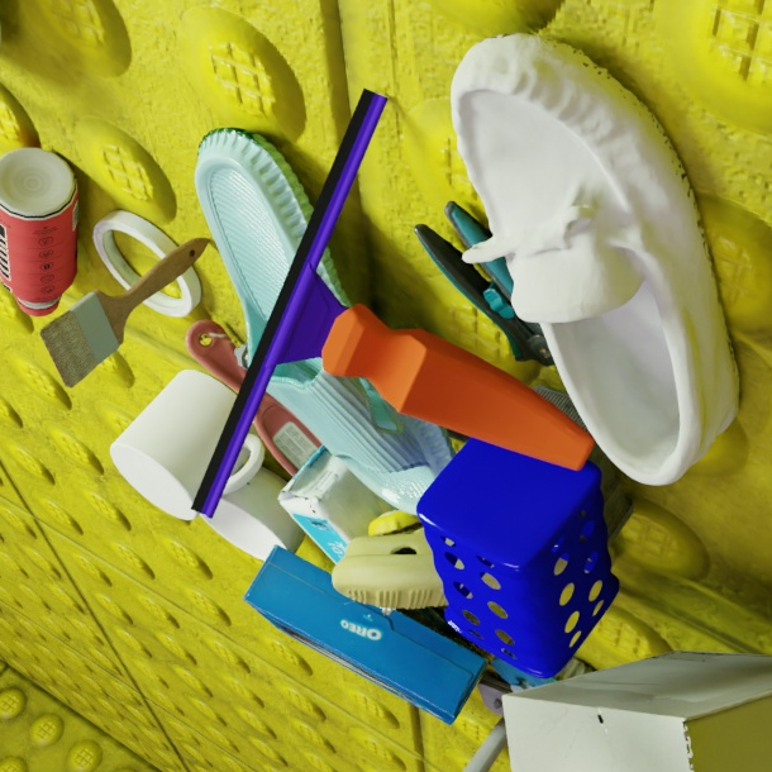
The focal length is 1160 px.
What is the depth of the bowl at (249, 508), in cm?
104.0
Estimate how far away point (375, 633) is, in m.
0.990
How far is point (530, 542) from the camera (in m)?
0.625
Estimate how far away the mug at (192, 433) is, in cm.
96.8
